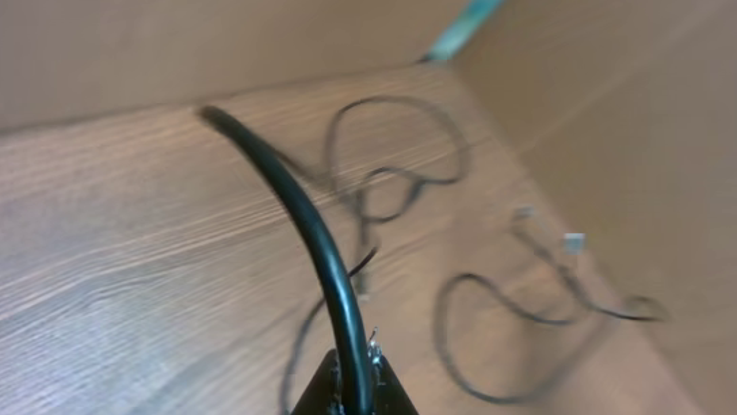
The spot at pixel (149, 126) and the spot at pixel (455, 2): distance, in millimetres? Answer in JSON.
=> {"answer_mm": 466}
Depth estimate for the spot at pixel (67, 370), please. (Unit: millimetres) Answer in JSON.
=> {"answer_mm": 322}
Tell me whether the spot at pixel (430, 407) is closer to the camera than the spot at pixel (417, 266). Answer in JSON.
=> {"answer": true}
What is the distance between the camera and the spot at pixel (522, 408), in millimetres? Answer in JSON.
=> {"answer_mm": 515}
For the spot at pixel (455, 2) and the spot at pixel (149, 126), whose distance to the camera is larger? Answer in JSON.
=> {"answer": "spot at pixel (455, 2)"}
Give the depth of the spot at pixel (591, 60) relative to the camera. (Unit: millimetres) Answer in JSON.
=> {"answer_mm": 648}
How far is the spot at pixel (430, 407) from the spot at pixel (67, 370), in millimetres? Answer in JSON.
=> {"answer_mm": 333}
